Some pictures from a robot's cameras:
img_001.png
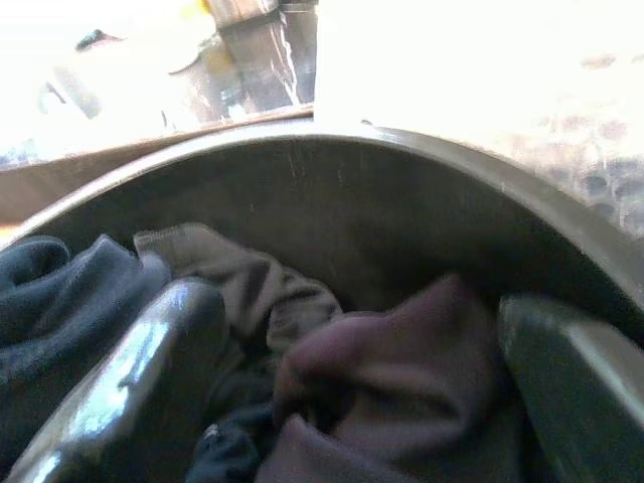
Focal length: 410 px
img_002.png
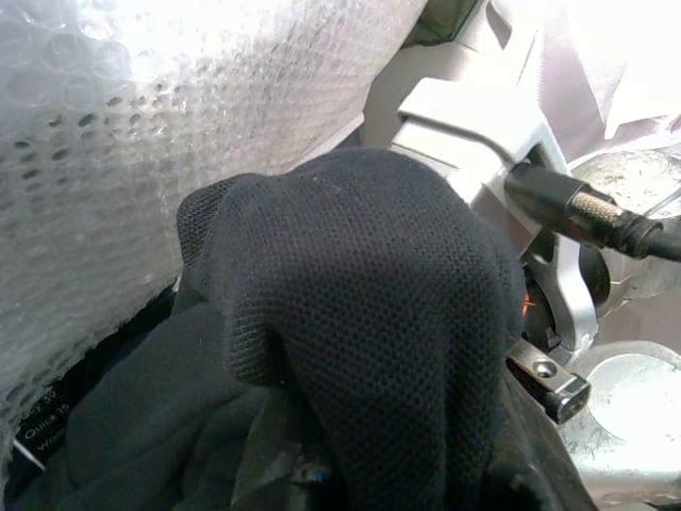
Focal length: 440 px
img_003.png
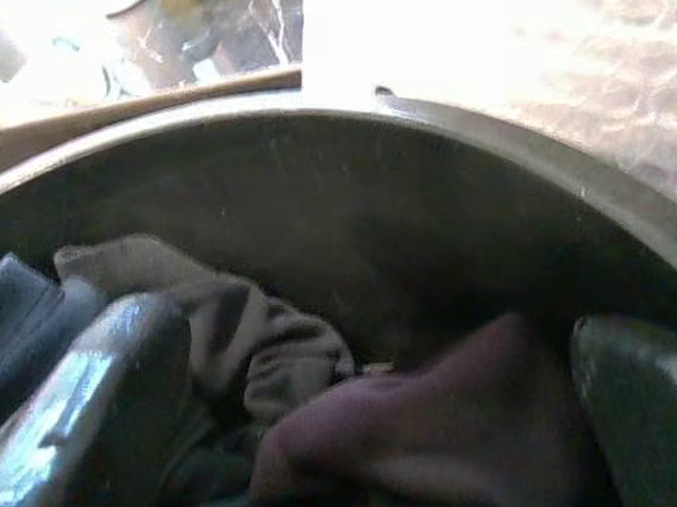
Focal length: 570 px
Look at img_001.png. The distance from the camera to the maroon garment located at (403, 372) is 11.2 centimeters.
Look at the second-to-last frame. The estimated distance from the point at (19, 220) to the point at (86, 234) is 2.5 centimeters.
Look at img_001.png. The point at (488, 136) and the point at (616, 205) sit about 4.9 centimeters from each other.
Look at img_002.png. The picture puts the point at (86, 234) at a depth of 13.7 centimeters.
